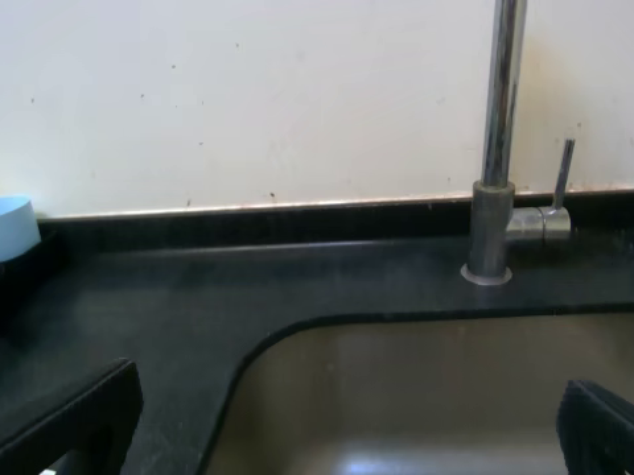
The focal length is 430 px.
Tell me how far the end effector's fingertips are from the faucet. Report lengths in centimeters. Return JSON.

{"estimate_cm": 30.7}

